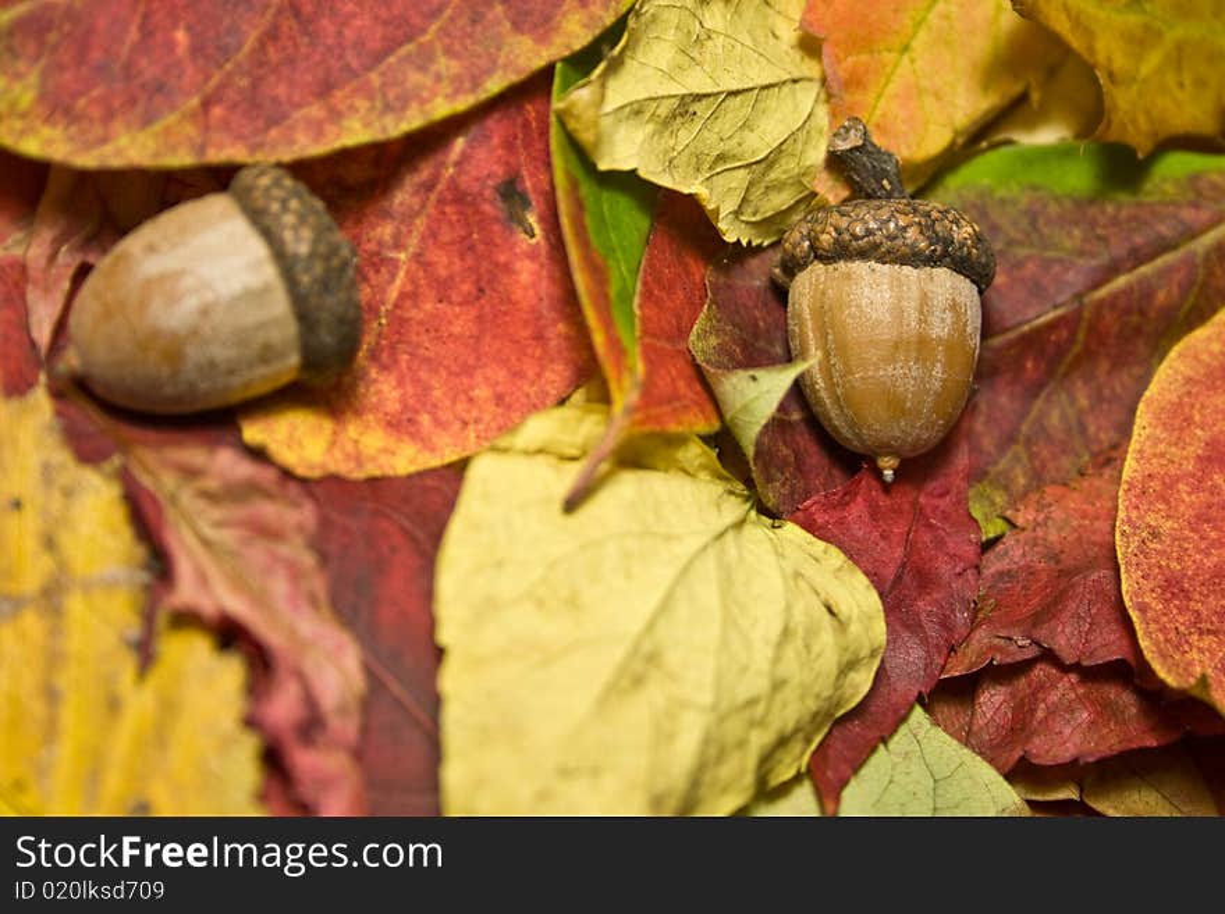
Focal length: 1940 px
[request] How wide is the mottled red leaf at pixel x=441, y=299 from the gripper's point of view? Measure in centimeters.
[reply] 3.8 cm
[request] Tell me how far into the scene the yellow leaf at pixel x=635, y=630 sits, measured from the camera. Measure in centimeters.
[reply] 15.4 cm
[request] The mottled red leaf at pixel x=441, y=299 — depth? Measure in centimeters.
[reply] 16.8 cm
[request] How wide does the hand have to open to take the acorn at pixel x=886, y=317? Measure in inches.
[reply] 0.7 in
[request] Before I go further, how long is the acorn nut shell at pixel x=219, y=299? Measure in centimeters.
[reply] 2.5 cm
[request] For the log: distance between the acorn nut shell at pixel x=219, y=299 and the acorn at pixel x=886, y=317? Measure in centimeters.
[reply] 6.0 cm
